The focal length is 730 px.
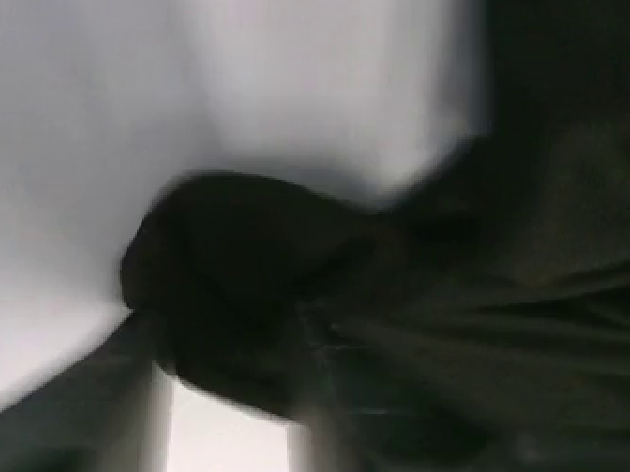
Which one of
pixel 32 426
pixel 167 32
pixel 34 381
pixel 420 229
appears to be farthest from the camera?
pixel 34 381

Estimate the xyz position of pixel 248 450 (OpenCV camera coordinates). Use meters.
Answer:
(-0.017, 0.053, 0.181)

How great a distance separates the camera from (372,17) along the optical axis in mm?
118

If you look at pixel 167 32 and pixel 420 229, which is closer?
pixel 167 32

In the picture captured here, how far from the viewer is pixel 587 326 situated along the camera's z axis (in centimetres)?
14.4

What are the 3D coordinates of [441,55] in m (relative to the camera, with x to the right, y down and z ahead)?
(0.020, -0.030, 0.122)

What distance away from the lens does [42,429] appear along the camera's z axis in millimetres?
76

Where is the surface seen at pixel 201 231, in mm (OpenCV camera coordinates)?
(-21, -1, 132)

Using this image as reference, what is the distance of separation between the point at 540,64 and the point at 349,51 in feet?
0.10

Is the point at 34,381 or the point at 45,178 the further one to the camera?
the point at 34,381

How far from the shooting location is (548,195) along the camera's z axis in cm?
12.6

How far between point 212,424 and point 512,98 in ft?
0.33

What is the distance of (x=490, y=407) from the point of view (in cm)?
16.1

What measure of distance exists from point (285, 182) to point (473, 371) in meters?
0.06

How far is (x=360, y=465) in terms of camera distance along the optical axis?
0.210 feet

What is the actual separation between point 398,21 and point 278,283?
5.1cm

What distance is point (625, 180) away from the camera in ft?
0.42

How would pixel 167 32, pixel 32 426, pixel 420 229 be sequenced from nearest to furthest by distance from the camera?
pixel 32 426 < pixel 167 32 < pixel 420 229

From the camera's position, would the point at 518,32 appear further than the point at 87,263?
No

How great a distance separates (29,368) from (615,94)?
125mm

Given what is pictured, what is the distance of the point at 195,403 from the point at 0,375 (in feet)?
0.14

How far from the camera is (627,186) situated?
0.419 feet

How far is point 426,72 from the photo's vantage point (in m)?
0.12
